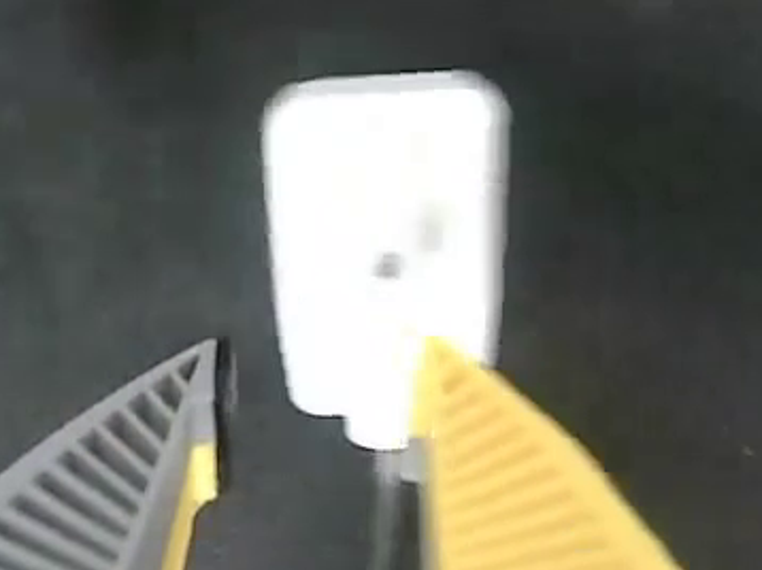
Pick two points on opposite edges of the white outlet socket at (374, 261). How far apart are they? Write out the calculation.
Actual span ≈ 3.8 cm
Edge pixels: (271, 261), (501, 261)
Apparent span = 501 − 271 = 230 px
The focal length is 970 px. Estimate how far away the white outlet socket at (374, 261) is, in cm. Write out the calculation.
Depth = focal length × actual span ÷ apparent span = 970 × 3.8 ÷ 230 = 16.0 cm
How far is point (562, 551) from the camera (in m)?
0.09
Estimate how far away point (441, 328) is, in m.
0.16
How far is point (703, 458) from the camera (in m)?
0.17
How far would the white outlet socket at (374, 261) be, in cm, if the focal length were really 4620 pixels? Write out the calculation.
Depth = focal length × actual span ÷ apparent span = 4620 × 3.8 ÷ 230 = 76.3 cm
